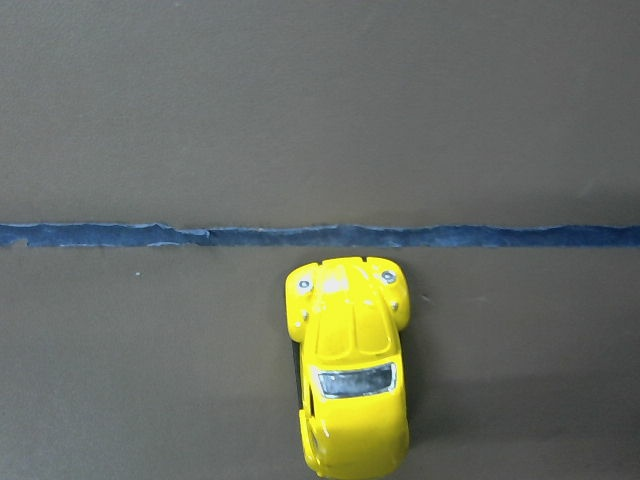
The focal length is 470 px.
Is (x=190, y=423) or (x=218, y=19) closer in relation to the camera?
(x=218, y=19)

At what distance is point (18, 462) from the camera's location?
213 millimetres

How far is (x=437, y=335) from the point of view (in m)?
0.207

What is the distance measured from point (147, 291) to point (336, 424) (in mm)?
90

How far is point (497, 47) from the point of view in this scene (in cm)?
16.4

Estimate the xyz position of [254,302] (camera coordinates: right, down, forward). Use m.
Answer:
(-0.027, 0.025, 0.193)

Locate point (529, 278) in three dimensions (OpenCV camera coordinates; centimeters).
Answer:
(9.0, 1.5, 20.0)

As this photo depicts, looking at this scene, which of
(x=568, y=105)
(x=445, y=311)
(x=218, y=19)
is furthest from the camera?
(x=445, y=311)

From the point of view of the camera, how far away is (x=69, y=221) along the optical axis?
0.571 ft

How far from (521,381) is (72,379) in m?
0.203

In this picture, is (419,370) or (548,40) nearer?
(548,40)

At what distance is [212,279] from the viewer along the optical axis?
0.188 metres

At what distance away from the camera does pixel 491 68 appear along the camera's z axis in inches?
6.57

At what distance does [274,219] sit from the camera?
0.181 metres

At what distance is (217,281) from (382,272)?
66 millimetres

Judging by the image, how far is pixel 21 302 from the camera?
0.604 ft

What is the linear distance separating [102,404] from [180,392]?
0.035m

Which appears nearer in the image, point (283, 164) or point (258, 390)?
point (283, 164)

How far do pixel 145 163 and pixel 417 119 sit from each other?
0.100 metres

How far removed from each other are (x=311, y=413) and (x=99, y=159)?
0.402 feet

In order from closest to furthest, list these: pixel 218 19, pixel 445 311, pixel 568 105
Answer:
1. pixel 218 19
2. pixel 568 105
3. pixel 445 311

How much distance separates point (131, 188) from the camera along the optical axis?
0.171 metres

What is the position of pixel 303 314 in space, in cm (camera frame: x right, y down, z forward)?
(-0.6, 2.7, 17.3)
